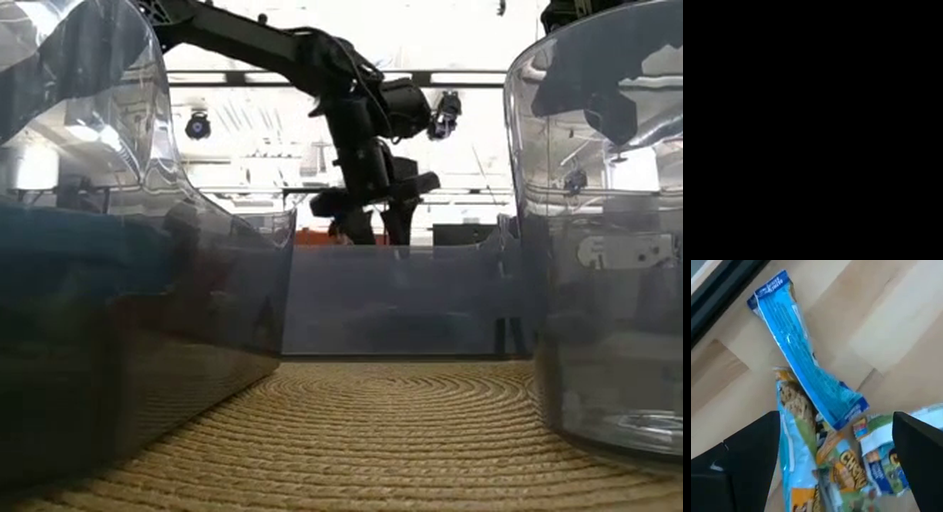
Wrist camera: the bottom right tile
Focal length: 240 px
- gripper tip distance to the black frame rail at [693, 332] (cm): 14.7
